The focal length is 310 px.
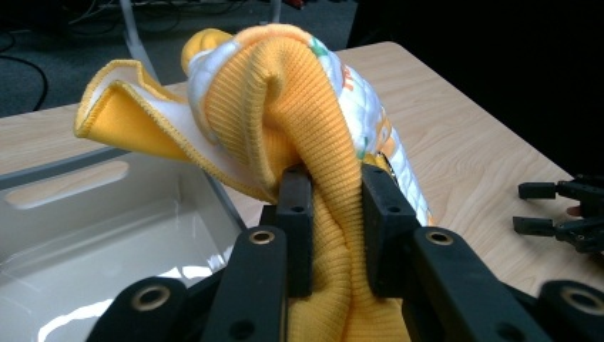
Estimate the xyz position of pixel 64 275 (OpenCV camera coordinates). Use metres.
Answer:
(-0.201, 0.088, 0.259)

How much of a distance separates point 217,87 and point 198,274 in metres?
0.232

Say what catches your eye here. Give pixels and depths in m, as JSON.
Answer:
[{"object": "grey plastic tray", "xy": [86, 235], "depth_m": 0.279}]

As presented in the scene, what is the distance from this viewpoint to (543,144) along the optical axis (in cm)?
81.0

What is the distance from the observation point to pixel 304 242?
3.04 inches

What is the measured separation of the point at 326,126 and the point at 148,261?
0.258 meters

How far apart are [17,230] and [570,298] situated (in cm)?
33.6

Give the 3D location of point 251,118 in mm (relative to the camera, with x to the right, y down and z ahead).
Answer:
(-14, -15, 87)

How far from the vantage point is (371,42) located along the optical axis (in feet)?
4.714

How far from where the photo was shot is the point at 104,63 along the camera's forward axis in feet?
4.624

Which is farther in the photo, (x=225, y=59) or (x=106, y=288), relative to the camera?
(x=106, y=288)

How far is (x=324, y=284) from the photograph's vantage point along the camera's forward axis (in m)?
0.089

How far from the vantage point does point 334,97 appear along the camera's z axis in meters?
0.090

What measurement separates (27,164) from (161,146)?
0.957 ft

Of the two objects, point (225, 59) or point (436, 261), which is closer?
point (436, 261)

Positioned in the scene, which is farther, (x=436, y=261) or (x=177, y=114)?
(x=177, y=114)

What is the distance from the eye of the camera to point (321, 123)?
89 mm

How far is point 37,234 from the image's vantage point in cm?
25.7
